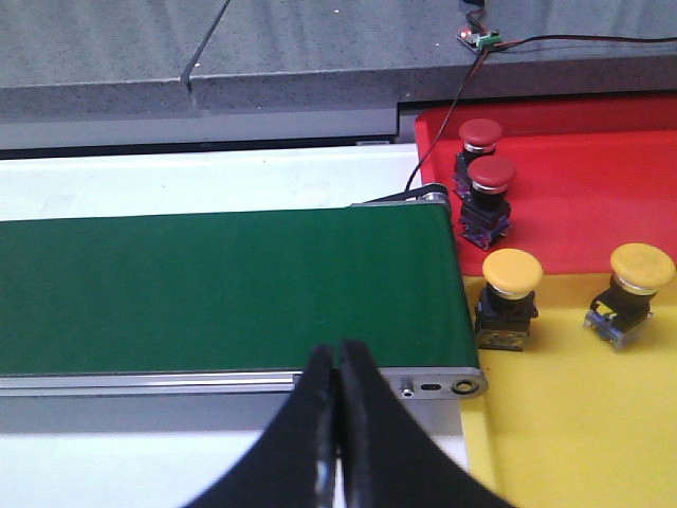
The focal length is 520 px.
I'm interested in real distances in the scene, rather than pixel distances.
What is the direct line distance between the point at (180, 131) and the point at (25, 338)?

The straight-line distance between the point at (180, 131) and the point at (25, 338) is 32.5 cm.

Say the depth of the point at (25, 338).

The point at (25, 338) has a depth from the camera of 34.5 cm.

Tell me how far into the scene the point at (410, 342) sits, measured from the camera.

The point at (410, 342) sits 31.7 cm from the camera.

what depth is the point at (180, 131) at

The point at (180, 131) lies at roughly 60.7 cm from the camera.

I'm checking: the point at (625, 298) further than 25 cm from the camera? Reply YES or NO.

YES

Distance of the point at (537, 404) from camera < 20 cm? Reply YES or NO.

NO

